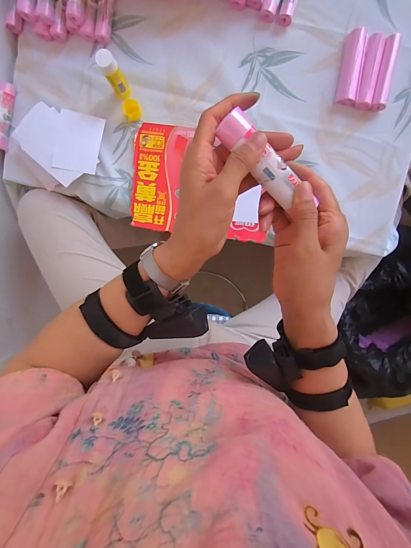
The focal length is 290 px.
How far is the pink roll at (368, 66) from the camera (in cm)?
52.8
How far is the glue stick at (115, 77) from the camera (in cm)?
50.5
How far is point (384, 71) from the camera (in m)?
0.511
